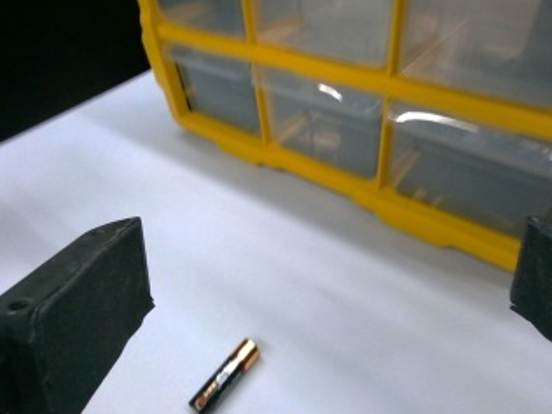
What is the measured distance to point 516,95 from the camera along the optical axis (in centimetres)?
19.6

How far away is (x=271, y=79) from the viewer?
0.302m

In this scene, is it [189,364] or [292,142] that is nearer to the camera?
[189,364]

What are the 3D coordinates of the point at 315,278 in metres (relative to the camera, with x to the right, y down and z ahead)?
(0.029, 0.053, 0.279)

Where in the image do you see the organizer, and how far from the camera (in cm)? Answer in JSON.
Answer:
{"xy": [414, 128], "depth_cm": 23.9}

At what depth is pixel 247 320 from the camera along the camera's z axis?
0.261 meters

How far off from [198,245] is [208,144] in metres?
0.148

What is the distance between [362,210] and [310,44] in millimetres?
139

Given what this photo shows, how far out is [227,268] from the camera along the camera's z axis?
0.296 metres

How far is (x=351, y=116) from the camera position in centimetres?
28.3

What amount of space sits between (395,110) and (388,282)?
0.390 feet

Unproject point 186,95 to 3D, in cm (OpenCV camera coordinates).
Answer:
(-9.8, -12.3, 42.2)

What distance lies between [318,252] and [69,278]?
0.783ft

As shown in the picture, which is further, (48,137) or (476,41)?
(48,137)

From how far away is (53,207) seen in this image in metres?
0.378

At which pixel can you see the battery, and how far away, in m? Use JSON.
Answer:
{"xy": [224, 374], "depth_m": 0.227}

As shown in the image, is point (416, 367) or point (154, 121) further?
point (154, 121)

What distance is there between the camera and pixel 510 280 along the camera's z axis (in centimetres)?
25.5

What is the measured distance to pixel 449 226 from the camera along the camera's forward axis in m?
0.266
